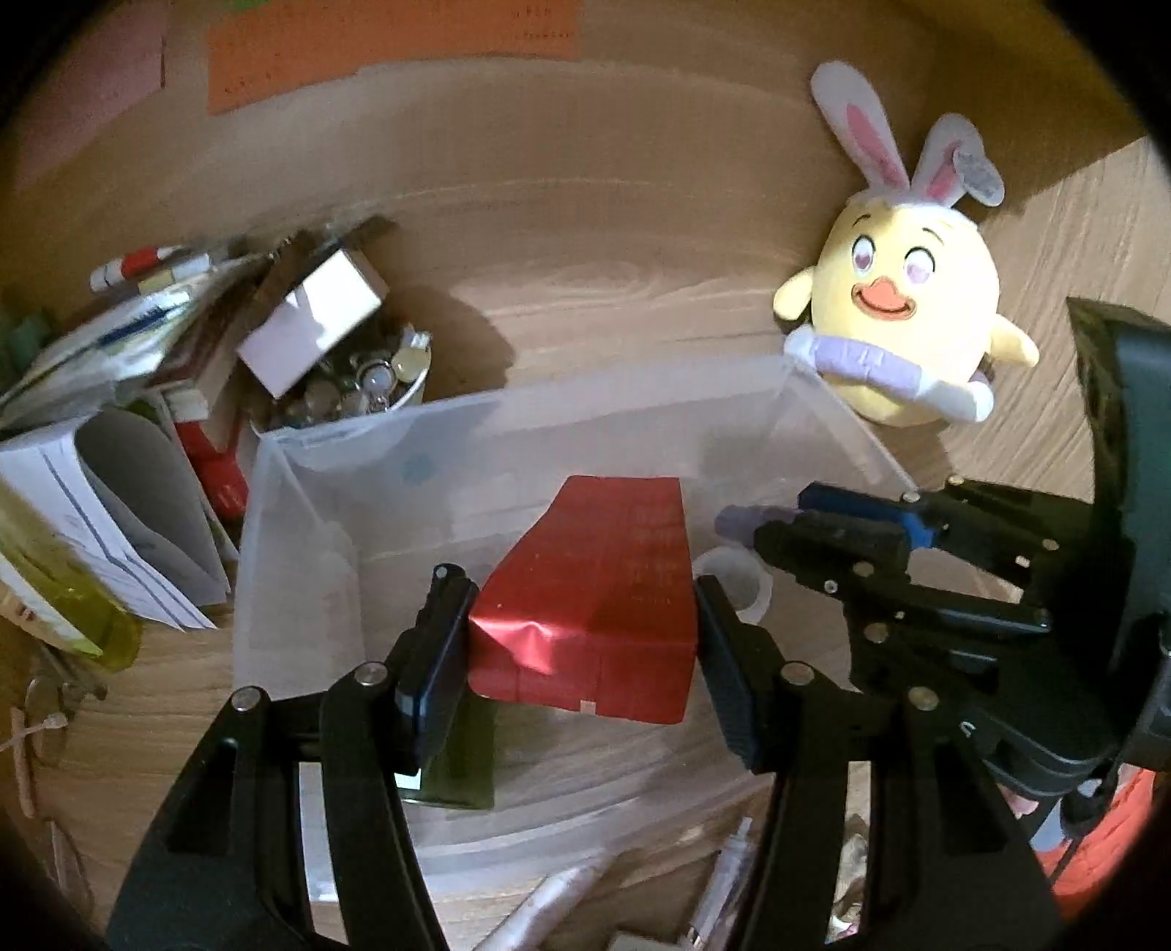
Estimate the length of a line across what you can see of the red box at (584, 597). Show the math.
Actual span: about 5.2 cm
Edge pixels: (480, 595), (695, 601)
Apparent span = sqrt((695 - 480)^2 + (601 - 595)^2) = 215 px
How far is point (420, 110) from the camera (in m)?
0.169
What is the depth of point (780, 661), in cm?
7.9
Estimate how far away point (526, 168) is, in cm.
21.6
